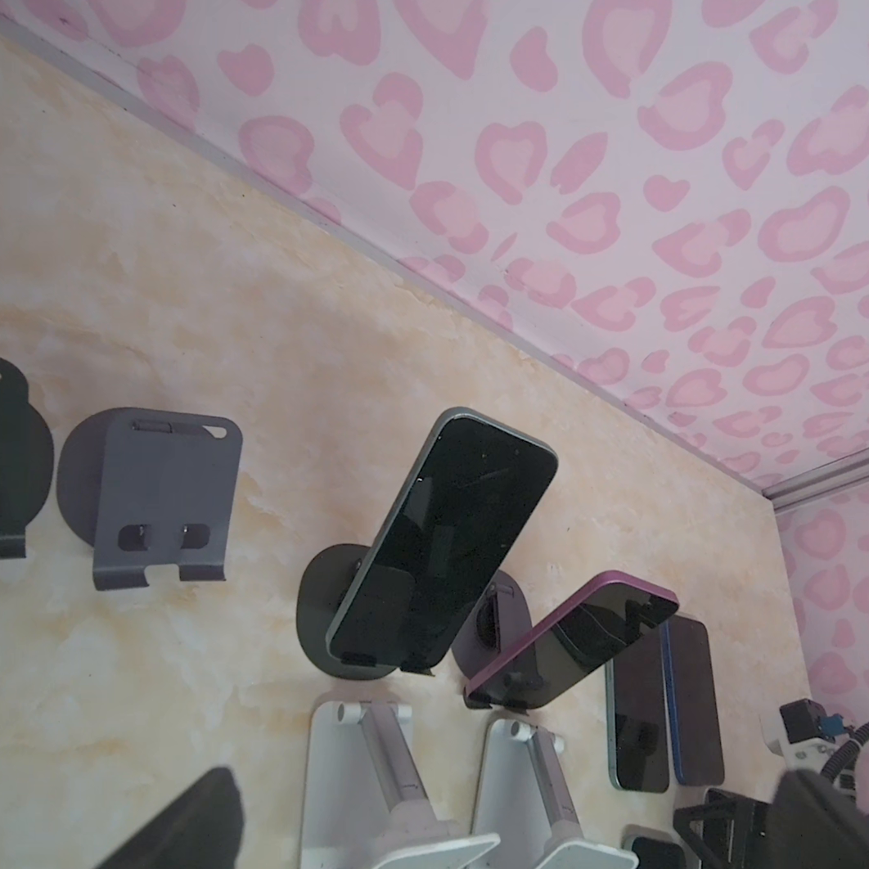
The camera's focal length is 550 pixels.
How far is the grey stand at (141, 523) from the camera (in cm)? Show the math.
Physical span ≈ 8.4 cm
Edges: (134, 587), (154, 410)
Span in pixels = sqrt((154 - 134)^2 + (587 - 410)^2) = 178 px
Depth = focal length * physical span / span in pixels = 550 * 8.4 / 178 = 26.0 cm
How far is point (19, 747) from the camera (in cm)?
24.2
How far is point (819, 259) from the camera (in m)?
0.51
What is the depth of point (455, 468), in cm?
26.0
